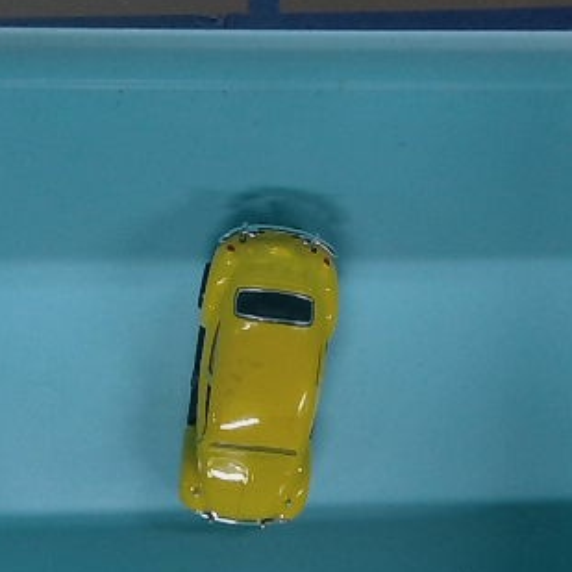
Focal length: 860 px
- Across, is the yellow beetle car at column 269, row 284 bigger than 0.02 m? Write 1 for yes and 0 for no.
- 1
- Depth to the yellow beetle car at column 269, row 284, please. I need it in m.
- 0.278 m
- how long the yellow beetle car at column 269, row 284 is (m)?
- 0.107 m
